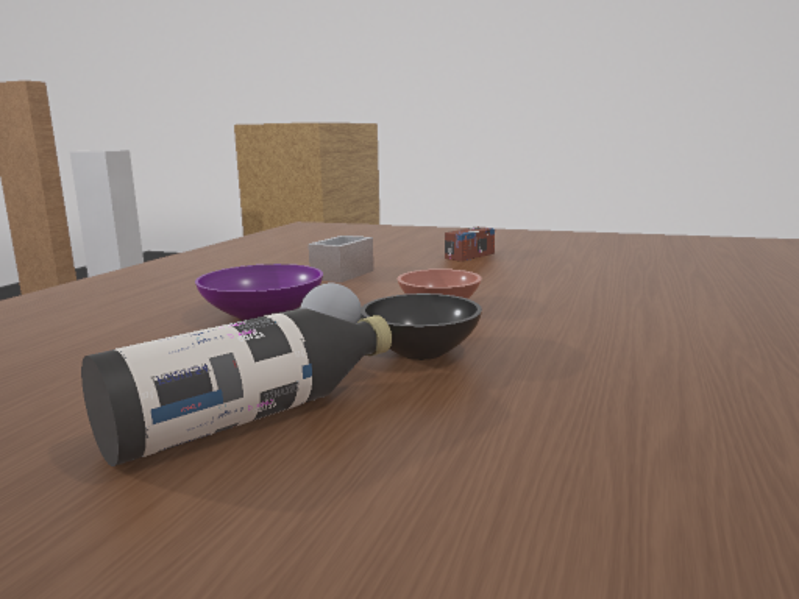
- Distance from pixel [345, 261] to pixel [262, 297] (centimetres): 22.4
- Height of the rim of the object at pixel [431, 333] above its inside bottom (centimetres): 3.7
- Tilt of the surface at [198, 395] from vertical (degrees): 11
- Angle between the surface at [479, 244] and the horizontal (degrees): 90
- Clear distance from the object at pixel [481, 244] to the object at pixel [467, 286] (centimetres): 20.7
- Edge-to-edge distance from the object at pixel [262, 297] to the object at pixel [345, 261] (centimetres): 9.1
